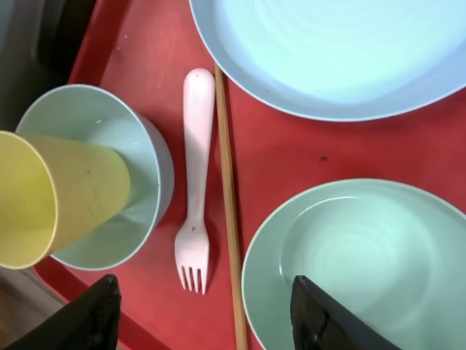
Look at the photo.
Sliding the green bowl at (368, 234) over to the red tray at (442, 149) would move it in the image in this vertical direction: up.
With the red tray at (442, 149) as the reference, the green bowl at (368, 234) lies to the left in the picture.
